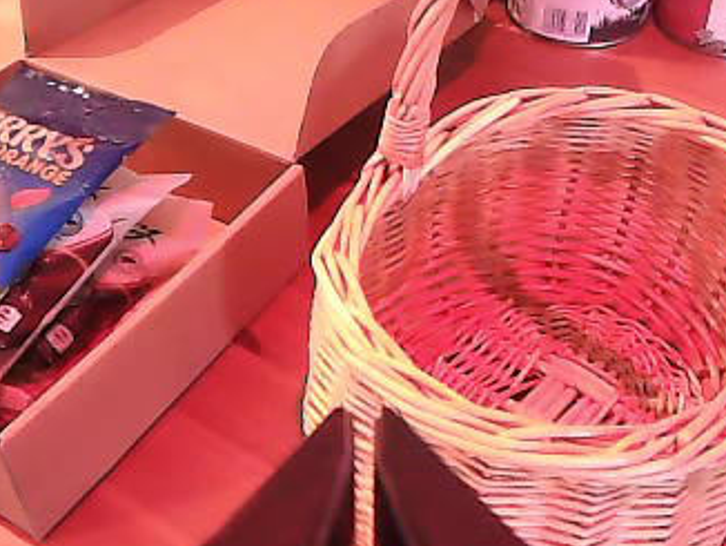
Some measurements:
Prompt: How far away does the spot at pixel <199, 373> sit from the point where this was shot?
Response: 46.0 centimeters

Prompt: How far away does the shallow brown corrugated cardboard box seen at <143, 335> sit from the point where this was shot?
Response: 40.8 centimeters

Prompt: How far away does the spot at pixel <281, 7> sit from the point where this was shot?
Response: 62.6 centimeters

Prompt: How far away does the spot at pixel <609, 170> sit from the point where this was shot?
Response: 45.8 centimeters

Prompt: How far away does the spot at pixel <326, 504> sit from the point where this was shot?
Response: 10.3 centimeters

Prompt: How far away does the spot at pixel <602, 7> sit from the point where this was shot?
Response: 66.2 centimeters

